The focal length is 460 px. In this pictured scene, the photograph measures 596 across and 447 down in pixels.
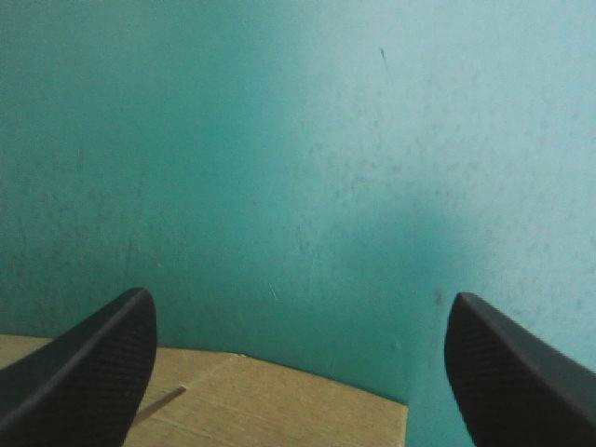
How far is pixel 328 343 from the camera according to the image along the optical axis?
27.0 cm

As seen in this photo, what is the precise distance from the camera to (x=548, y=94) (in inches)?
9.63

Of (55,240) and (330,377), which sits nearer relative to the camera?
(330,377)

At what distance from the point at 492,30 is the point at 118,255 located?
0.263 meters

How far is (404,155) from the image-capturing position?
26.1 cm

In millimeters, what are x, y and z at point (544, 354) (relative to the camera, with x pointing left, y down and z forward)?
(-47, 29, 89)

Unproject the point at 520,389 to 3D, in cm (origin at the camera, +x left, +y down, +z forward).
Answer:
(-4.2, 3.5, 8.7)

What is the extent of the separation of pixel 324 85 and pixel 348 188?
0.063m

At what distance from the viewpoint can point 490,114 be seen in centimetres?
25.1

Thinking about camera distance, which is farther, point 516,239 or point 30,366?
point 516,239

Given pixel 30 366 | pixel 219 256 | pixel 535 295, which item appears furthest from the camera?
pixel 219 256

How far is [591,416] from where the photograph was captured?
6.7 centimetres

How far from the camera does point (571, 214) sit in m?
0.240

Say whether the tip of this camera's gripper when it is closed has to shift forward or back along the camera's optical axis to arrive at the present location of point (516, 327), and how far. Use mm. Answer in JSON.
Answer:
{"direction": "back", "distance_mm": 22}

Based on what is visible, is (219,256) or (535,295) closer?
(535,295)

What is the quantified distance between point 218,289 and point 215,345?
3.5 cm

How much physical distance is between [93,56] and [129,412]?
272 millimetres

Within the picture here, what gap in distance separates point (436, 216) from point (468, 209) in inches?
0.68

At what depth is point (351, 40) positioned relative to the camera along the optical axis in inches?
10.67

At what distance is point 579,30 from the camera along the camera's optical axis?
24.2cm

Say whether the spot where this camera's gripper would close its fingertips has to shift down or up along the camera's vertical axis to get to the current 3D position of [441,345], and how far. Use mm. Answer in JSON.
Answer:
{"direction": "down", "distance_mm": 46}

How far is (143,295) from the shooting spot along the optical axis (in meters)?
0.112

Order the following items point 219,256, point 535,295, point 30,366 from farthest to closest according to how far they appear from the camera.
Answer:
point 219,256 → point 535,295 → point 30,366

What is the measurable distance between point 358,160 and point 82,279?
200 mm

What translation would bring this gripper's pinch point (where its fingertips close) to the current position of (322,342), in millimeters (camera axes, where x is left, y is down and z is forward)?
(-14, 50, 148)

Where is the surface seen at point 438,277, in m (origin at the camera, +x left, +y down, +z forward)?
(-0.078, 0.042, 0.255)

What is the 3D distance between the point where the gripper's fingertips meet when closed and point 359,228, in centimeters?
14.9
